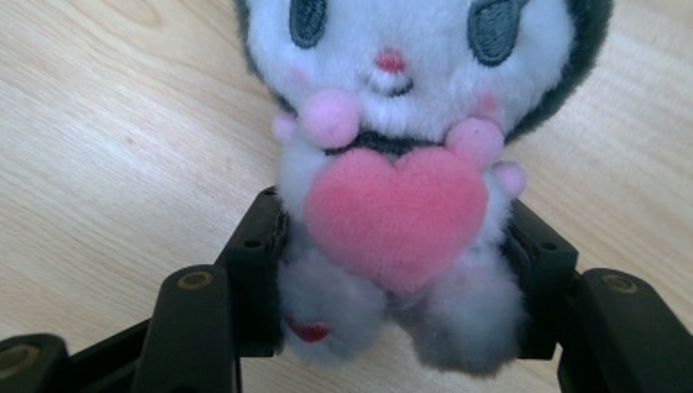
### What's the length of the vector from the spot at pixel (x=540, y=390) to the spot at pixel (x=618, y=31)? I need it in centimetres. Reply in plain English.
Going straight from the spot at pixel (x=540, y=390) to the spot at pixel (x=618, y=31) covers 13.2 centimetres.

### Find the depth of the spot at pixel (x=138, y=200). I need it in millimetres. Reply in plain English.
Measured from the camera, the spot at pixel (x=138, y=200) is 137 millimetres away.

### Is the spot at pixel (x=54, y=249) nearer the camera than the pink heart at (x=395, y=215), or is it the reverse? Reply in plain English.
Of the spot at pixel (x=54, y=249) and the pink heart at (x=395, y=215), the lower depth value goes to the pink heart at (x=395, y=215).

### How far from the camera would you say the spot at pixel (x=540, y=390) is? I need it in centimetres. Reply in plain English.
The camera sees the spot at pixel (x=540, y=390) at a depth of 14.7 centimetres.

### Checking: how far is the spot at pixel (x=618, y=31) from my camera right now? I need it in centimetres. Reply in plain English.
From the lens, the spot at pixel (x=618, y=31) is about 12.8 centimetres away.

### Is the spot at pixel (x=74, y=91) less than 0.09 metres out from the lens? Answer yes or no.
no

